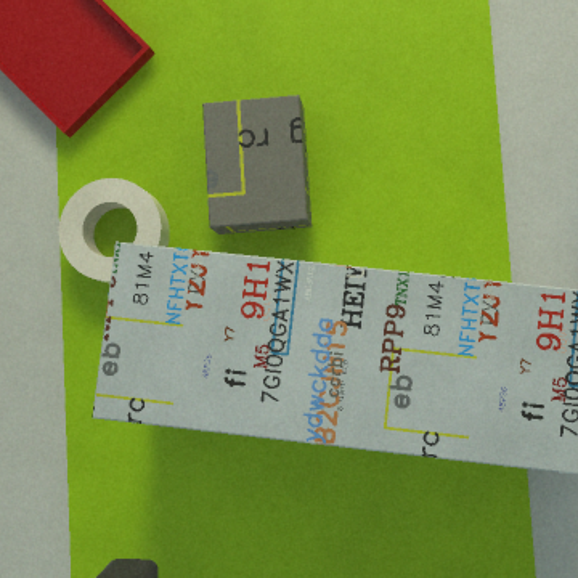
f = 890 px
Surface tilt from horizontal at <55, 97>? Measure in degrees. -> 0 deg
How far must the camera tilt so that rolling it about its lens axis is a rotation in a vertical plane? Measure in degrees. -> 81 deg
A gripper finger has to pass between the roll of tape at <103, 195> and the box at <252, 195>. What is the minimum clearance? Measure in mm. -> 29 mm
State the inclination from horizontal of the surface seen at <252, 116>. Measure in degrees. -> 0 deg
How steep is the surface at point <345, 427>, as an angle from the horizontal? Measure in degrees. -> 0 deg
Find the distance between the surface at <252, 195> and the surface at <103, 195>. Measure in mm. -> 88 mm
